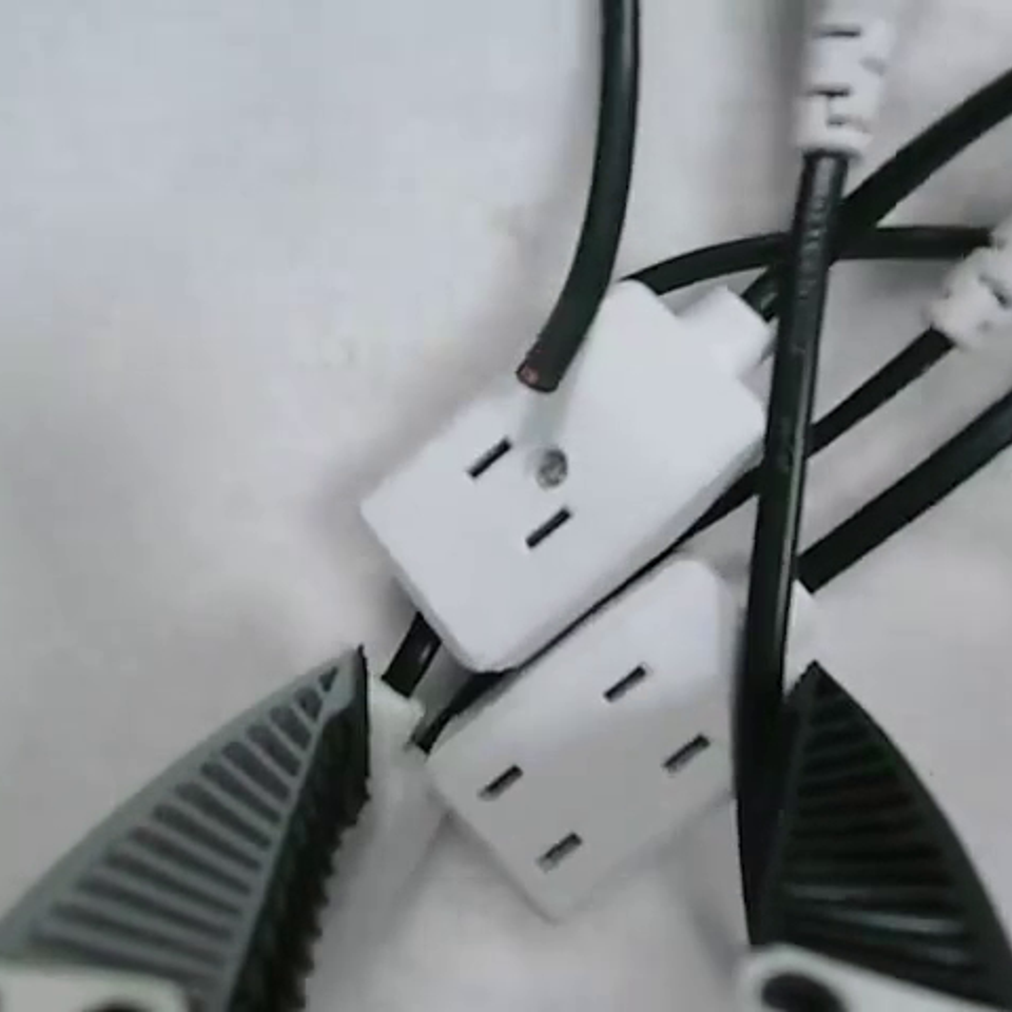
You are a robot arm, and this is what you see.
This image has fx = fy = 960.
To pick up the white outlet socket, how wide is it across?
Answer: My estimate is 0.03 metres.
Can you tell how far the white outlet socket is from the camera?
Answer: About 0.13 metres from the camera.
